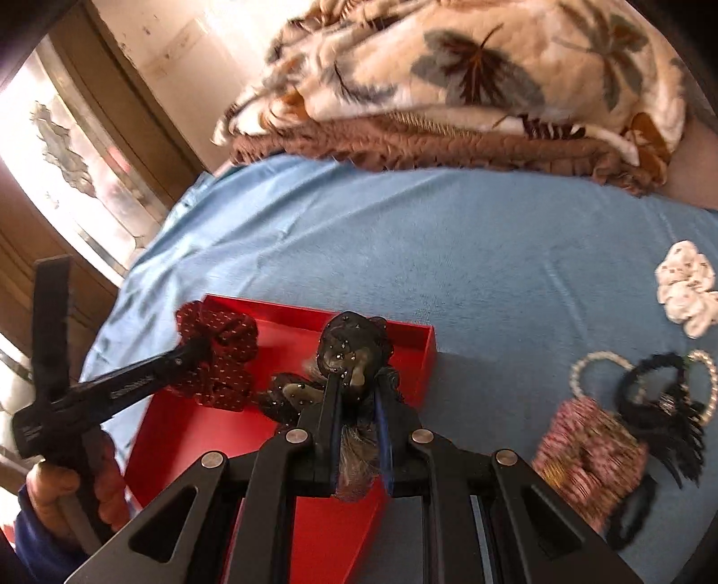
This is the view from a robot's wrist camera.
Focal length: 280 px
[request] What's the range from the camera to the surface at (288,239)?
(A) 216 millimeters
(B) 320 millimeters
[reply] B
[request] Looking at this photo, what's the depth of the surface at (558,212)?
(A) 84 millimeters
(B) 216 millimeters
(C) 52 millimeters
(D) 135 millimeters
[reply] B
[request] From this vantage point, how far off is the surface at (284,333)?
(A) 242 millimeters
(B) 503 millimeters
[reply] A
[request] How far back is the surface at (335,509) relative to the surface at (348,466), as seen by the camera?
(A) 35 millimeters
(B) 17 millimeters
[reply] A
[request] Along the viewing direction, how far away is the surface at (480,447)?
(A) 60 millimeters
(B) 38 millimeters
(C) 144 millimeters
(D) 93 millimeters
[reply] C
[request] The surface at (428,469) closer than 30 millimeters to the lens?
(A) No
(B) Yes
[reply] A
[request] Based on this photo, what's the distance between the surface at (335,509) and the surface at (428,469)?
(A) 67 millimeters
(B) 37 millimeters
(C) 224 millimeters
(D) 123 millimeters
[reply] D
